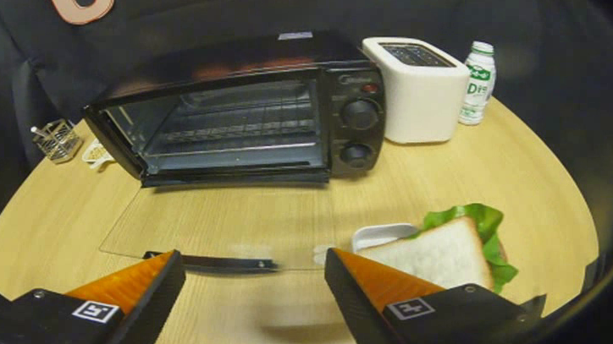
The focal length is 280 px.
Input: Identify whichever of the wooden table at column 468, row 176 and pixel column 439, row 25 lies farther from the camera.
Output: pixel column 439, row 25
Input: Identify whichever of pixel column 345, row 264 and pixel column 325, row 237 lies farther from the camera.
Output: pixel column 325, row 237
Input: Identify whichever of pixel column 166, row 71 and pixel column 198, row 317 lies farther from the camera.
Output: pixel column 166, row 71
